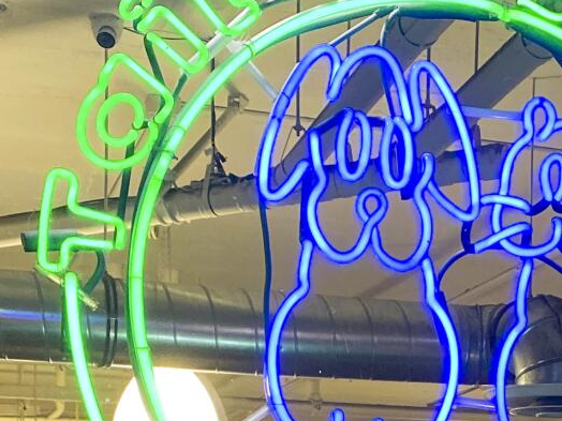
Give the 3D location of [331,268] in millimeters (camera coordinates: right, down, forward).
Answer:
(95, 108, 2330)

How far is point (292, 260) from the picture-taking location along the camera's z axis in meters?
2.36

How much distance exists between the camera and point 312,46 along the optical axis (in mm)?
2394

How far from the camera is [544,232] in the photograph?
241 centimetres

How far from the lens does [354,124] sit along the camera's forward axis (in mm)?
2282

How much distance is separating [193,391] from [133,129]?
50 centimetres

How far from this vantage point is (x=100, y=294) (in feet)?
7.02

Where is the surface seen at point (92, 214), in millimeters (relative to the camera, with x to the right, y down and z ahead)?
(-314, 9, 2136)

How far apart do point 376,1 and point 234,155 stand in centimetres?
51

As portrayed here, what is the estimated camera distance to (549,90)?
8.85 ft

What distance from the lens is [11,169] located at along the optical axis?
8.44 ft

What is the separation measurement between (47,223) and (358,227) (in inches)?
22.1

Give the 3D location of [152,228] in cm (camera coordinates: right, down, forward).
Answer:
(-22, 3, 221)

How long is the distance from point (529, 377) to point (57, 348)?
86 centimetres

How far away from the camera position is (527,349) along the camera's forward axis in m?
2.31

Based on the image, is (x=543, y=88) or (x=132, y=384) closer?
(x=132, y=384)

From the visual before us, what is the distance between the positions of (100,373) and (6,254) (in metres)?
0.47

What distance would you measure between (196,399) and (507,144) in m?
0.79

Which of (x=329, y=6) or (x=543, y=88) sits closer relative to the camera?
(x=329, y=6)

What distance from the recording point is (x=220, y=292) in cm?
253
